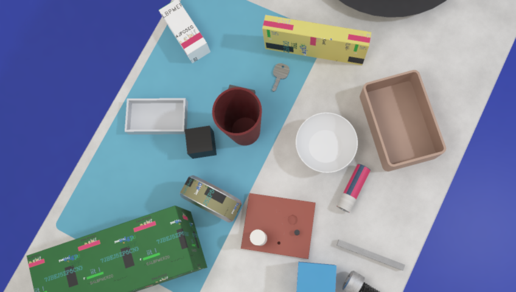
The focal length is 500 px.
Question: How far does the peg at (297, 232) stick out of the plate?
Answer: 0.8 cm.

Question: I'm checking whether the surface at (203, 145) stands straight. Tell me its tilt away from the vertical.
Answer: 90 degrees.

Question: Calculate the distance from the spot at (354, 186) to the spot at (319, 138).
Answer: 8.9 cm.

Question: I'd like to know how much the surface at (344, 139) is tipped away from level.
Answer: 49 degrees.

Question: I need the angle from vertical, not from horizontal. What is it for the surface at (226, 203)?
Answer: 49 degrees.

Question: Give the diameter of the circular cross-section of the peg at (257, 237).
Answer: 2.1 cm.

